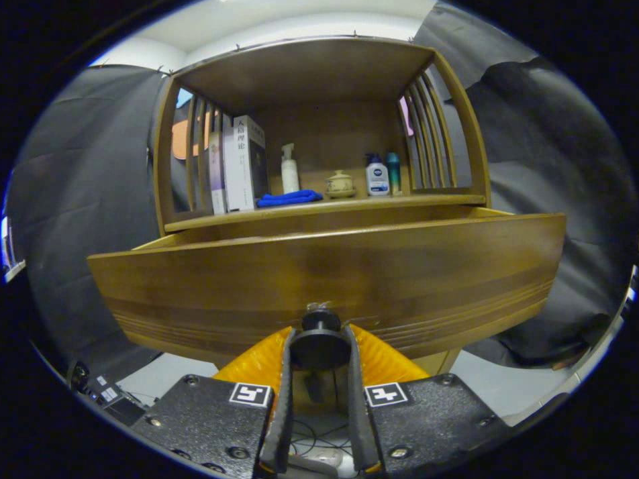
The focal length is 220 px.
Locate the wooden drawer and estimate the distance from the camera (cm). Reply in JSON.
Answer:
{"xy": [325, 273], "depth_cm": 11.8}

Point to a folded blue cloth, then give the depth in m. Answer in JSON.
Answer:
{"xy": [289, 198], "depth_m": 0.479}

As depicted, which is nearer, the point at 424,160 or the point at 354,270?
the point at 354,270

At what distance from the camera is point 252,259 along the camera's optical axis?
11.7 centimetres

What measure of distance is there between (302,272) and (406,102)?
0.608 m

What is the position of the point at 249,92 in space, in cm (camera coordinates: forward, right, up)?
(41.0, -18.7, 44.3)

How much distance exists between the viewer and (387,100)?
510 mm

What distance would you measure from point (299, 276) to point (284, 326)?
0.144ft

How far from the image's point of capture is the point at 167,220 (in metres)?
0.301

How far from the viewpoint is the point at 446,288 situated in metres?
0.120

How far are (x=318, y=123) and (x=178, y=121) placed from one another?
97.1 centimetres

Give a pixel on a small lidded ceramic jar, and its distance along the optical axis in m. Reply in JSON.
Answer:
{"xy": [339, 184], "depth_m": 0.527}

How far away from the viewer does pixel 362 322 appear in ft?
0.418

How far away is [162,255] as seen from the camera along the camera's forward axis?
0.388ft

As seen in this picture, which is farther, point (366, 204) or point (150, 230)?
point (150, 230)

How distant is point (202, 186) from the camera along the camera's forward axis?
43.0cm

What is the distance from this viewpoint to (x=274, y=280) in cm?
12.0

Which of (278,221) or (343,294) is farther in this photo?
(278,221)

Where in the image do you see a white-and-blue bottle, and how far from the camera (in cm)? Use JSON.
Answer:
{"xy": [377, 176], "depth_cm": 56.1}

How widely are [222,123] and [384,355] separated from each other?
0.650 m

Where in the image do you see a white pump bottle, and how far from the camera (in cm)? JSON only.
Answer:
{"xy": [289, 169], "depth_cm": 55.4}

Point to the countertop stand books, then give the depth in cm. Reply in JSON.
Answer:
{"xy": [241, 166], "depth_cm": 44.2}

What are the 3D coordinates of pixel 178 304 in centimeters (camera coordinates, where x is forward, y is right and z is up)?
(12.9, -10.6, -5.5)
